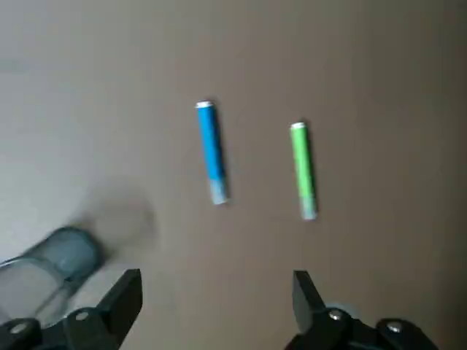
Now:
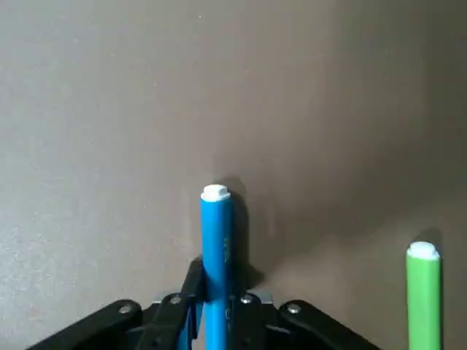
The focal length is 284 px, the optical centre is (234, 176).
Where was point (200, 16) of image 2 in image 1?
[202, 32]
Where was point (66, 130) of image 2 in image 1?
[153, 83]
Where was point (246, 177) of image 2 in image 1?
[226, 97]
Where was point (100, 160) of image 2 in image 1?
[167, 94]
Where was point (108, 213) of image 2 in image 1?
[171, 116]
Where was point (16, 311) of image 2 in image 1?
[137, 160]
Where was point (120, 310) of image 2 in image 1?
on the gripper
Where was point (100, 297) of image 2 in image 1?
[170, 153]
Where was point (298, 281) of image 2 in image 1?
[252, 142]
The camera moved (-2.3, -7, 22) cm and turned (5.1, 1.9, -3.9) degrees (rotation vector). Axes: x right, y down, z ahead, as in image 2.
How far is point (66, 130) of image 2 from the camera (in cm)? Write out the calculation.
Same point in image 1: (153, 83)
Lens distortion: small
With the camera's turn undone = (153, 83) rotated by (-5.1, -1.9, 3.9) degrees = (151, 104)
Disparity in x = 151 - 66 = 85 px
Pixels from centre = 151 - 234 = -83 px
Depth = (focal length * move right - pixels from centre * move ahead) / disparity = (284 * (-2.3) - (-83) * 22) / 85 = (-653.2 - (-1826)) / 85 = 1172.8 / 85 = 13.8 cm
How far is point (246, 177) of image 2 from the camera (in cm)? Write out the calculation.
Same point in image 1: (226, 97)
Lens distortion: small
With the camera's turn undone = (226, 97) rotated by (-5.1, -1.9, 3.9) degrees = (221, 123)
Disparity in y = 123 - 177 = -54 px
Pixels from centre = 123 - 176 = -53 px
Depth = (focal length * move down - pixels from centre * move ahead) / disparity = (284 * (-7) - (-53) * 22) / (-54) = (-1988 - (-1166)) / (-54) = -822 / (-54) = 15.2 cm
